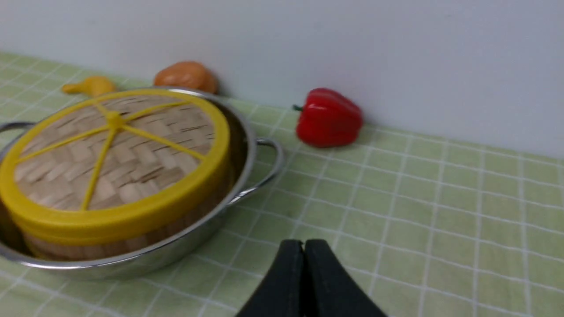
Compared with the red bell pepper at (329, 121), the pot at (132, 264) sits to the left in the photo.
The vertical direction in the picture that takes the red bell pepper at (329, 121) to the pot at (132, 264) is down.
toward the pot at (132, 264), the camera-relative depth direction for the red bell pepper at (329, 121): closer
